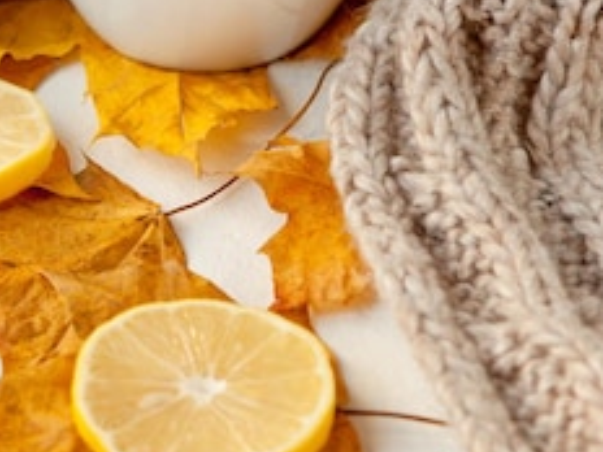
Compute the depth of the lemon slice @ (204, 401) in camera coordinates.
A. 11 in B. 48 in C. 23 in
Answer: C
